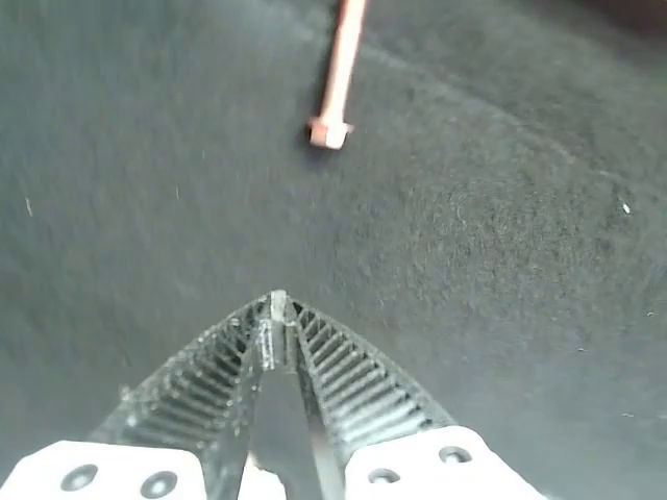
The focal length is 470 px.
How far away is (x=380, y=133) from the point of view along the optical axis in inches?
8.36

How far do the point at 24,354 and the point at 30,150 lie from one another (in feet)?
0.318

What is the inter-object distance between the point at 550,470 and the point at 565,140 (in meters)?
0.183

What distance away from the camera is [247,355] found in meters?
0.105

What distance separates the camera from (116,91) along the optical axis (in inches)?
7.84

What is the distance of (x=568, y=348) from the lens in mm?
247

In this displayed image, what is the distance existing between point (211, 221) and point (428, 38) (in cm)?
12.6

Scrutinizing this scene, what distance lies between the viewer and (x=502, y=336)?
24.3 centimetres

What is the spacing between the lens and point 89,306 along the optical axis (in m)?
0.221

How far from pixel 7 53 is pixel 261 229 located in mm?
126

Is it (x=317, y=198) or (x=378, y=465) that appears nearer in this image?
(x=378, y=465)

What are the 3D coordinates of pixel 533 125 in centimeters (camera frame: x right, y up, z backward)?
(9.2, 5.7, -21.8)

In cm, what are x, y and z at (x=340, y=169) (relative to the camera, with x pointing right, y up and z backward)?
(0.3, 3.6, -21.4)

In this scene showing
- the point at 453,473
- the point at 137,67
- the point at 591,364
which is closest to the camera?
the point at 453,473

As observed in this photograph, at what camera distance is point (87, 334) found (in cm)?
22.5

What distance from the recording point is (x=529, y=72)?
0.696 feet

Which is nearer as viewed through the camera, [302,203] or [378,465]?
[378,465]

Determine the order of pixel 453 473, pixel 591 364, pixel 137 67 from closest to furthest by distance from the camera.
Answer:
pixel 453 473, pixel 137 67, pixel 591 364

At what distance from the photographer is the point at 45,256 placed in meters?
0.213

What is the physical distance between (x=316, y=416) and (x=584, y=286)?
0.197 meters

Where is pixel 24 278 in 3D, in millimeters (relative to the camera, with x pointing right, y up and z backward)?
(-140, -14, -215)

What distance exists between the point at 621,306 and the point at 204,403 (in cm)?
23.1

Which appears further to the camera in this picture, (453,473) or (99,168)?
(99,168)
